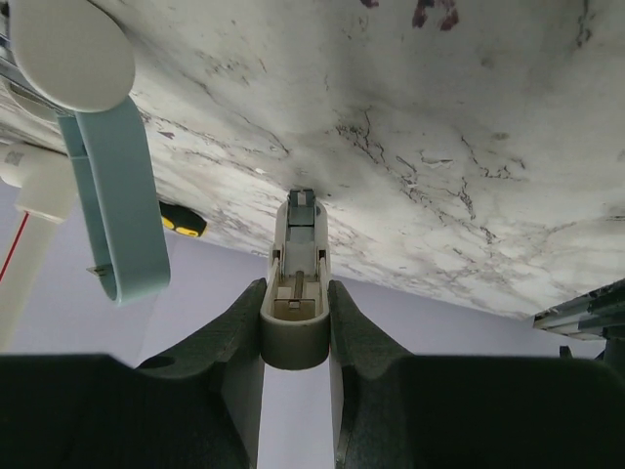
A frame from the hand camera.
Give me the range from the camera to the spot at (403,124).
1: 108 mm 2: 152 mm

1

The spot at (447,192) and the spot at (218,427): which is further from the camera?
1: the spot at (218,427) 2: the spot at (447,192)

2

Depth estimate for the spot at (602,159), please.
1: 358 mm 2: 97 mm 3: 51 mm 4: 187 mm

2

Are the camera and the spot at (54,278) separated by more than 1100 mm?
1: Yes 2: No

2

